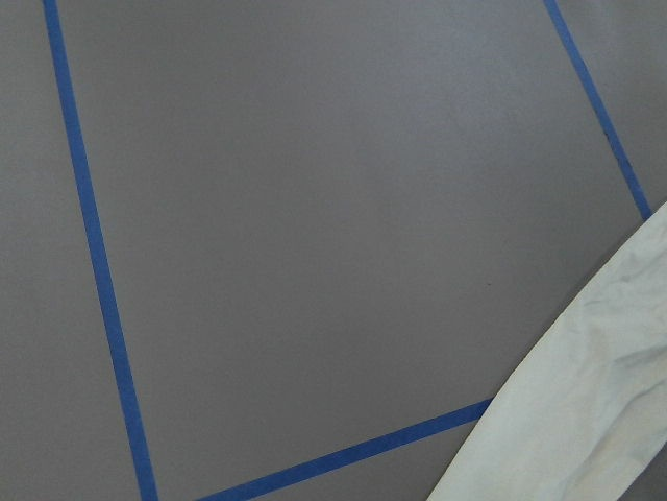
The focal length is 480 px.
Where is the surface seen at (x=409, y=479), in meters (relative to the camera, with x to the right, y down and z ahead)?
(0.048, 0.146, 0.312)

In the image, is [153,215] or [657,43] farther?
[657,43]

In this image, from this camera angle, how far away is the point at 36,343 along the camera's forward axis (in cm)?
30.9

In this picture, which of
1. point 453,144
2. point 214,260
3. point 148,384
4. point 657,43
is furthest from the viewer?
point 657,43

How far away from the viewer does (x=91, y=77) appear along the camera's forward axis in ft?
1.165

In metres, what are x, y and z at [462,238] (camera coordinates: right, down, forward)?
(0.094, -0.011, 0.356)

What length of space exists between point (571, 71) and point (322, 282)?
275 mm

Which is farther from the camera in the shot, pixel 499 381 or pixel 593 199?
pixel 593 199

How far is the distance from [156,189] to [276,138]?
0.093 meters

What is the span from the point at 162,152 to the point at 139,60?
78 mm

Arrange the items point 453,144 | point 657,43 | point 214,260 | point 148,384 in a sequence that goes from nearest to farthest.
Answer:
1. point 148,384
2. point 214,260
3. point 453,144
4. point 657,43

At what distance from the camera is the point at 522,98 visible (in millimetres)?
390

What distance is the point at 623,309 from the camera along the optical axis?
0.352 meters

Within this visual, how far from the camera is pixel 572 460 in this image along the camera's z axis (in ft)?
1.037

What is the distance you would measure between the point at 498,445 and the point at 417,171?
19.8cm

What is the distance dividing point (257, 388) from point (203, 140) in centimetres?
18.0

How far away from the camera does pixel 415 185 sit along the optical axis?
1.188 feet

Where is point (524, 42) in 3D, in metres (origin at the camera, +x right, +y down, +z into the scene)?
(0.159, -0.176, 0.403)

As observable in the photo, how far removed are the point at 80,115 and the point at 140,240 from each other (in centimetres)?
10.4

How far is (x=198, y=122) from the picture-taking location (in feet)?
1.167

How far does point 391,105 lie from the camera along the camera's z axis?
376mm

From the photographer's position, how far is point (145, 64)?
0.362 metres

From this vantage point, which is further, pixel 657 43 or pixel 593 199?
pixel 657 43
